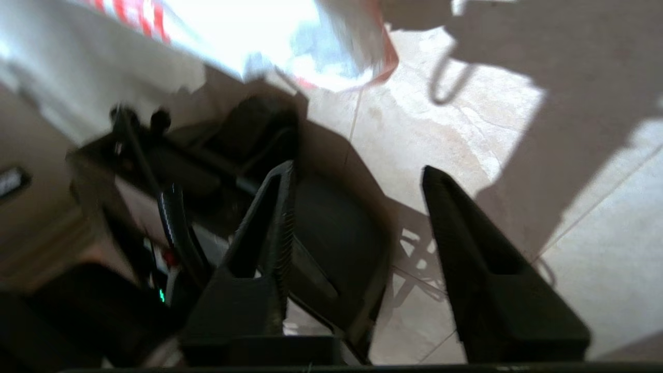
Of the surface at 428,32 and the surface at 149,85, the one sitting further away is the surface at 149,85.
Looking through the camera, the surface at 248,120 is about 446 mm away.
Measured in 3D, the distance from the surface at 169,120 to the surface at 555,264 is 549 mm.
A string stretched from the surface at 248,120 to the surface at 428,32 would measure 246 mm.
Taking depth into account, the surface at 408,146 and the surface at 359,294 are 207 mm apart.
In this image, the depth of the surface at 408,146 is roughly 458 mm.
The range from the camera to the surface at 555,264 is 465 mm.
